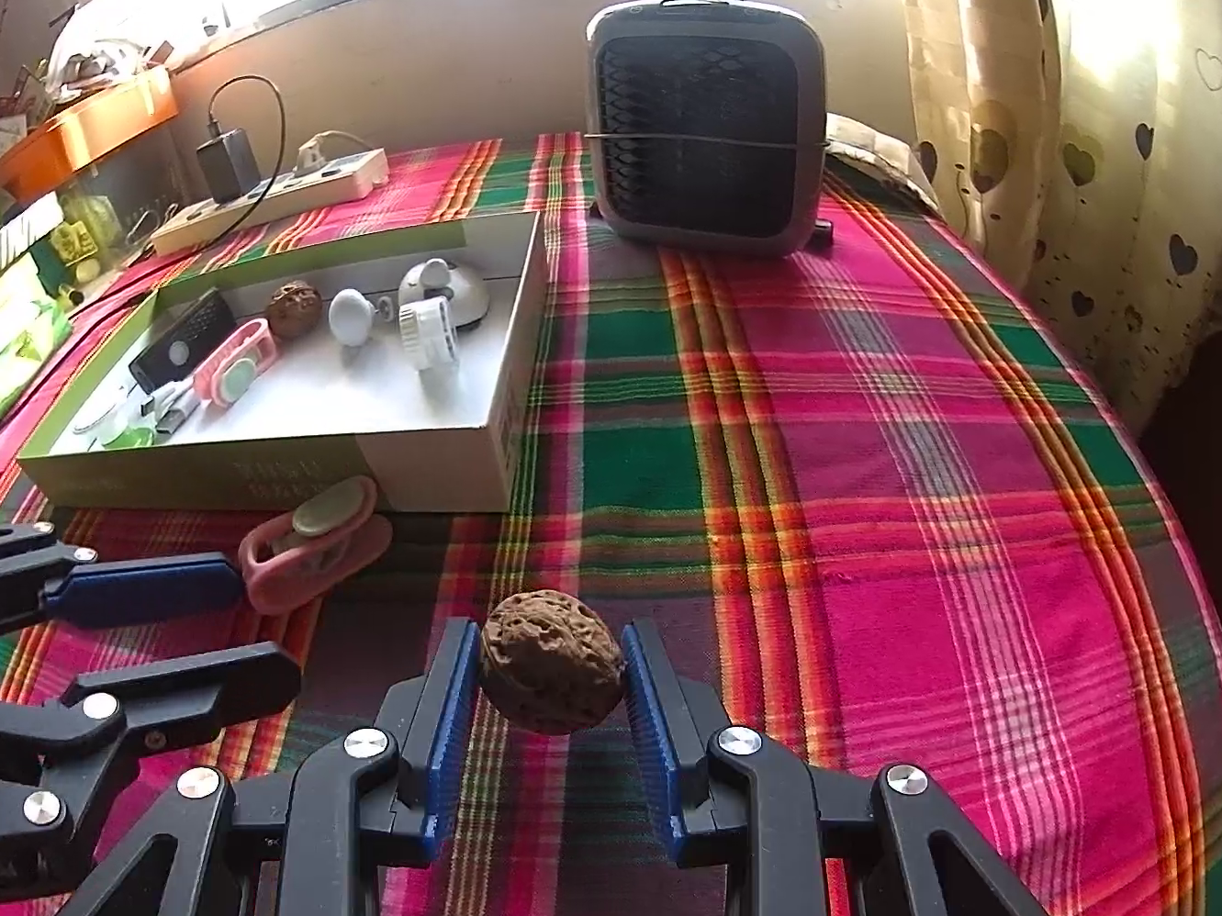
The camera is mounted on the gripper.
**Question:** With y measured downward from the top of the image, whose center has the higher y number, the brown walnut or the grey fan heater? Return JSON.
**Answer:** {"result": "the brown walnut"}

**Question:** If you covered the left half of this photo with your hand, would most of the power strip still be visible? Return JSON.
**Answer:** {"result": "no"}

**Question:** To grab the power strip from the side while staying clear of the brown walnut, approach from its right or left side, camera's view? Return JSON.
**Answer:** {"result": "left"}

**Question:** Suppose a lens blur is added that grows stronger with distance from the camera. Which of the power strip or the brown walnut would be less blurred? Return JSON.
**Answer:** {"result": "the brown walnut"}

**Question:** If objects in the photo were listed from top to bottom, which of the brown walnut or the grey fan heater would come earlier? Return JSON.
**Answer:** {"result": "the grey fan heater"}

